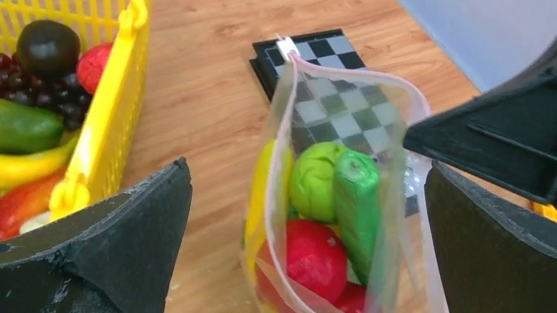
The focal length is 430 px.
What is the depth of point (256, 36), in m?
0.70
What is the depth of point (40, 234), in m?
0.09
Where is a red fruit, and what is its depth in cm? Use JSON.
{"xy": [92, 63], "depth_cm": 47.2}
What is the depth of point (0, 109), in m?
0.45
